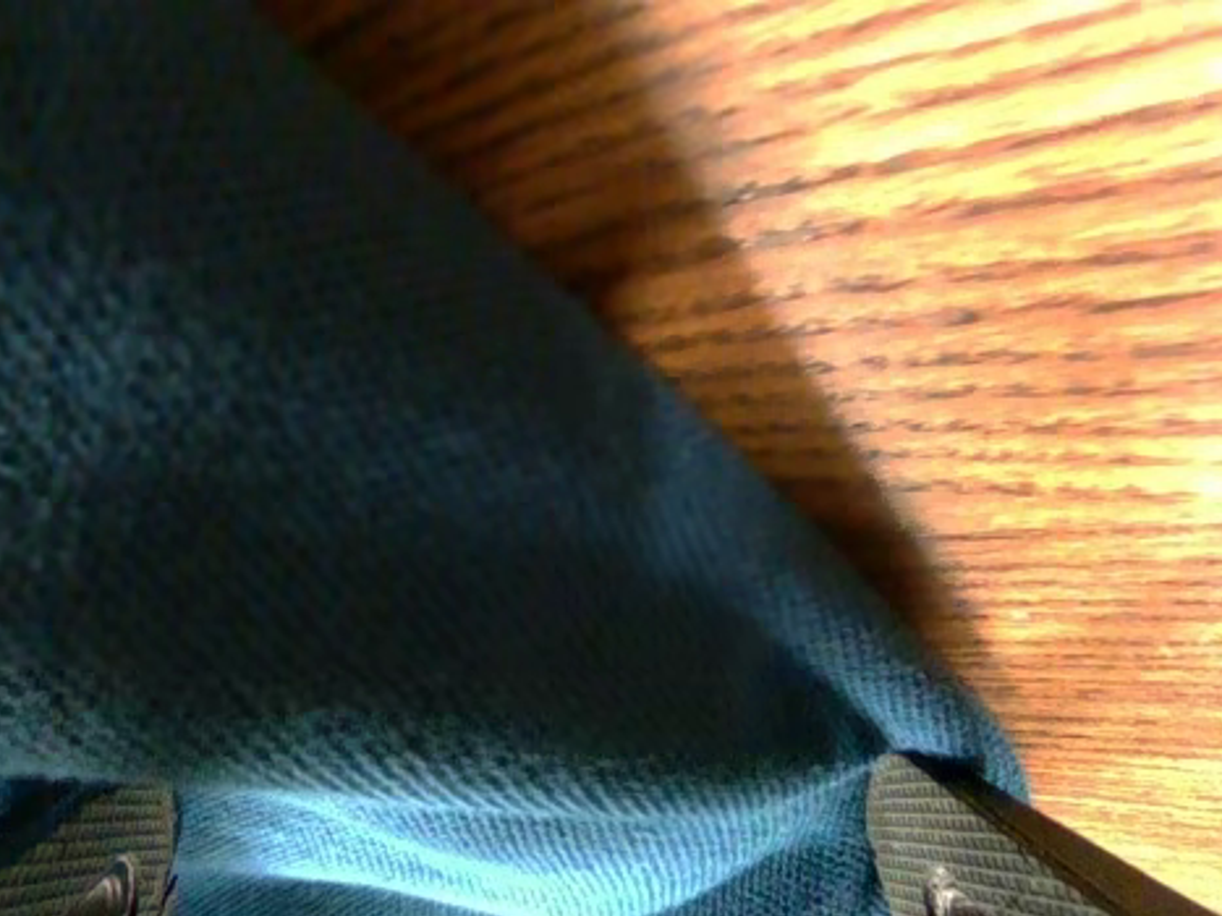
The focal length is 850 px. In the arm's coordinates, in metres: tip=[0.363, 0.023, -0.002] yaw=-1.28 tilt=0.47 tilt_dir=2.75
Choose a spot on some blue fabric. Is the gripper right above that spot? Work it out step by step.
Blue fabric: at (226, 506)
Where the gripper would land: (545, 780)
Offset right in the picture ≈ -0.020 m
Offset up in the picture ≈ 0.050 m
Picture right, in the arm's axes = (cos(yaw), sin(yaw)) = (cos(-1.28), sin(-1.28)) = (0.287, -0.958)
Picture up, in the arm's axes = (-sin(yaw), cos(yaw)) = (0.958, 0.287)
Move = offset right × picture right + offset up × picture up = -0.020 × (0.287, -0.958) + 0.050 × (0.958, 0.287) = (0.042, 0.034) m
Target = tip + move = (0.363, 0.023) + (0.042, 0.034) = (0.405, 0.057) m
Distance to move = √(0.042² + 0.034²) = 0.054 m
Lined up (within 0.02 m)? 0.054 ≥ 0.02, so no
